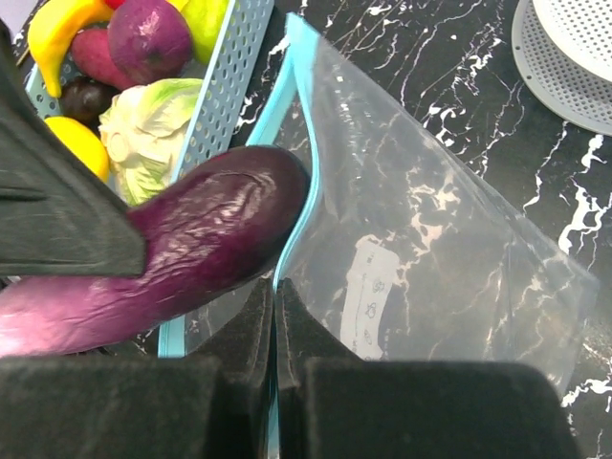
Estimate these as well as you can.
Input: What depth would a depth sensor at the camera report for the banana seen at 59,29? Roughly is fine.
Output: About 39 cm from the camera.
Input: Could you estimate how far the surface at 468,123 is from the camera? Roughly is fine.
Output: Depth: 37 cm.
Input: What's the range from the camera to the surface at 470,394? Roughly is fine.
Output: Close to 3 cm.
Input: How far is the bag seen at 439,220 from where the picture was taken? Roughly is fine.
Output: Depth: 36 cm.
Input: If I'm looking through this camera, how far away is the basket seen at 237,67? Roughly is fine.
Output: Maybe 40 cm.
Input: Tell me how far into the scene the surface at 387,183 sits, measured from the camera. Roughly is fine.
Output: I'd estimate 38 cm.
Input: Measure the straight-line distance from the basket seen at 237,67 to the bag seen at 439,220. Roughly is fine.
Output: roughly 24 cm
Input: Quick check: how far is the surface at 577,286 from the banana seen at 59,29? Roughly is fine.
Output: About 51 cm apart.
